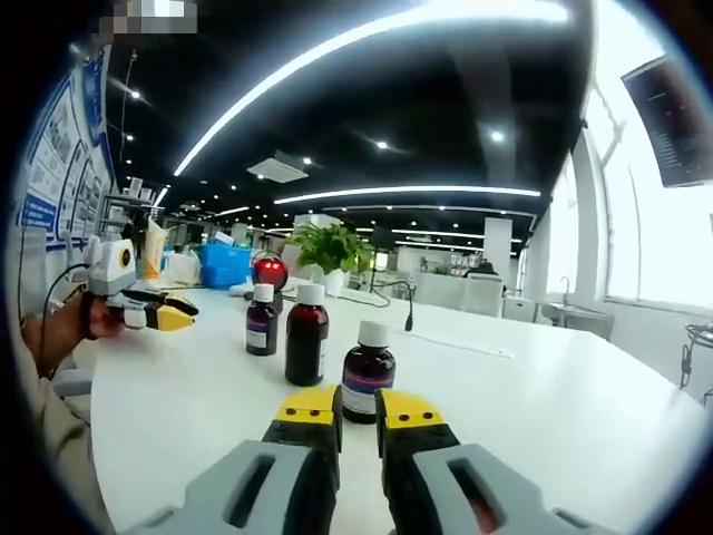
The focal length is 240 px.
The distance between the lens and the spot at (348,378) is 0.19 meters.
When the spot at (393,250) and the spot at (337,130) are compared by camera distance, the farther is the spot at (393,250).
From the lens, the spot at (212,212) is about 5.28 meters away.
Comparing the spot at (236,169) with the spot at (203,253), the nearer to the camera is the spot at (203,253).
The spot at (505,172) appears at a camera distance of 3.04 meters.
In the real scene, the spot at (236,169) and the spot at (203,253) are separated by 4.57 meters, point to point.
